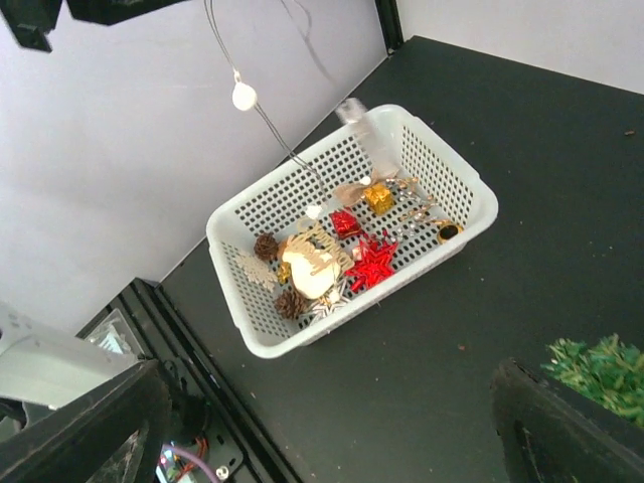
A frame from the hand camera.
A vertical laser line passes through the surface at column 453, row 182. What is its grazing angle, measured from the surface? 13°
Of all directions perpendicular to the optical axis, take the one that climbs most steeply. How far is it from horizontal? 36°
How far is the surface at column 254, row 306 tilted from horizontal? 74°
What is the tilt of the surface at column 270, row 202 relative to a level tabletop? 75°
